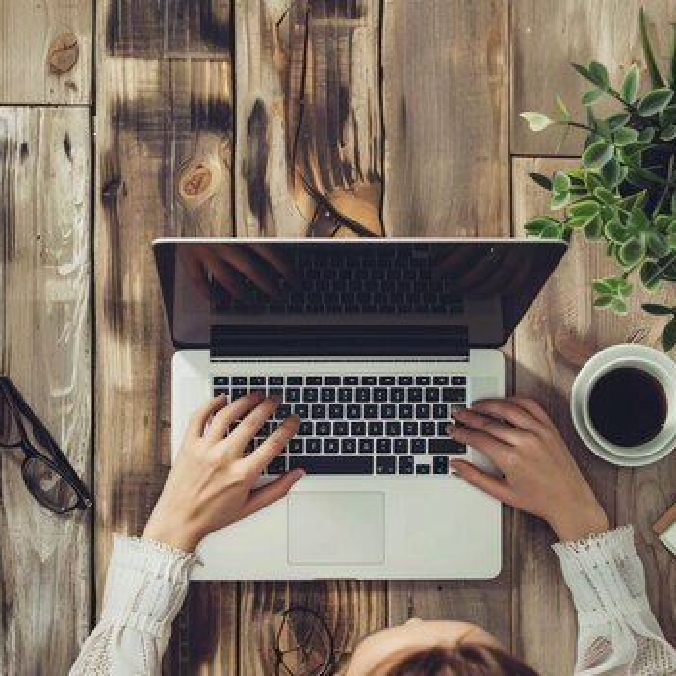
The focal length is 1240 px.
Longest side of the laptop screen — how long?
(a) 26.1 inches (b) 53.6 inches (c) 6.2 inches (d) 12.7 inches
(d)
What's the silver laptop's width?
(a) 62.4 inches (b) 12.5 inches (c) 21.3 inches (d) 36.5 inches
(b)
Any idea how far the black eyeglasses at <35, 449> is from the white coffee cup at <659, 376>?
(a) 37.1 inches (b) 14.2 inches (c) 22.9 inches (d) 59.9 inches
(c)
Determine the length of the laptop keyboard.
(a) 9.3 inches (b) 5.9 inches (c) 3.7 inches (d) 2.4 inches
(a)
